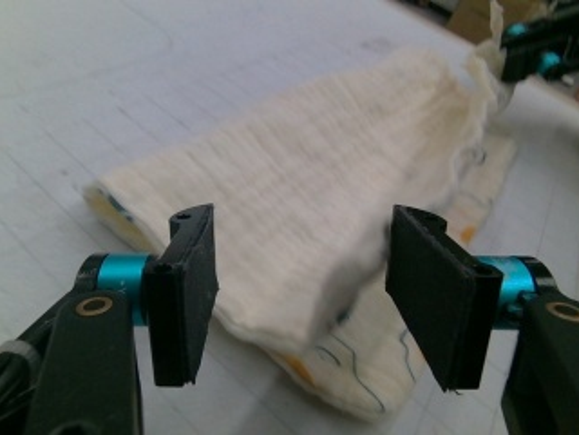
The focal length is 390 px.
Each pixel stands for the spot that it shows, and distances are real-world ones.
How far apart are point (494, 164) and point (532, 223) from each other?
0.056 meters

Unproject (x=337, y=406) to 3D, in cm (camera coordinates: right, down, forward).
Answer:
(1.6, 6.3, 13.2)

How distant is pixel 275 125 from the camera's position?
8.64 inches

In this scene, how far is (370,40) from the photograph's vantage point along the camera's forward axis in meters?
0.381

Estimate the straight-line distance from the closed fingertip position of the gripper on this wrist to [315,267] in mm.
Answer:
52

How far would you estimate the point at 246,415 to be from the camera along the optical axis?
123 mm

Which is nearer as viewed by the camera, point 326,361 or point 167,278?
point 167,278

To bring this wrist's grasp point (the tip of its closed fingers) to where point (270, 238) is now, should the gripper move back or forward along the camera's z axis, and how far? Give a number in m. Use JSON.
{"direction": "forward", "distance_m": 0.055}

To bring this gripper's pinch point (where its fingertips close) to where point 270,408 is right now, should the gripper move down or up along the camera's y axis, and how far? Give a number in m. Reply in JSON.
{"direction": "down", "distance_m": 0.054}

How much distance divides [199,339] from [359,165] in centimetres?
16.6

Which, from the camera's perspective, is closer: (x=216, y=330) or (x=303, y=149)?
(x=216, y=330)

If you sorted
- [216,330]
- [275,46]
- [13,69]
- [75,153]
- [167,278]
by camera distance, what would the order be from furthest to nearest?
[275,46] → [13,69] → [75,153] → [216,330] → [167,278]

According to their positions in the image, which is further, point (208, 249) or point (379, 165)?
point (379, 165)

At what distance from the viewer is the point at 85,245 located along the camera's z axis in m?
0.142

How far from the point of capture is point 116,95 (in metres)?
0.207

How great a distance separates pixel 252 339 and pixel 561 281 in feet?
0.615

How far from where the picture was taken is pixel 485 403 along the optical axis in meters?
0.155

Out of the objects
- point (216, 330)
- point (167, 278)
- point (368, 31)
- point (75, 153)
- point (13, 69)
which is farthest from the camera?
point (368, 31)

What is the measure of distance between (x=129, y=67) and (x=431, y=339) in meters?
0.223

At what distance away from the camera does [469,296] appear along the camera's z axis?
0.070 m

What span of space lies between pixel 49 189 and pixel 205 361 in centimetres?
9.4

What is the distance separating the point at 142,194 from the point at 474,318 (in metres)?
0.125

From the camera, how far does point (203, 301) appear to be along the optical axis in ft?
0.267

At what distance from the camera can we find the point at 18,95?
18.3 cm

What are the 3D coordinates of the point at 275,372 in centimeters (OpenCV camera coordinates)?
(-0.5, 5.3, 13.5)

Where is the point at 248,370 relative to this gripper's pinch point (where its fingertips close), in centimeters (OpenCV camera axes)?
(-1.6, 4.4, 1.8)

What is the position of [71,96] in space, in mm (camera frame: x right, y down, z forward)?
(-112, -62, 194)
